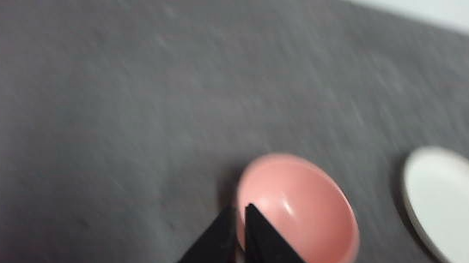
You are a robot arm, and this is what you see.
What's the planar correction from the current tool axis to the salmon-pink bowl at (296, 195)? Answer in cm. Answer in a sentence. Move 5.7 centimeters to the right and 14.1 centimeters down.
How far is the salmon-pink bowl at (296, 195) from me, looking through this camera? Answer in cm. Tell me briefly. Roughly 40.4 centimeters from the viewpoint.
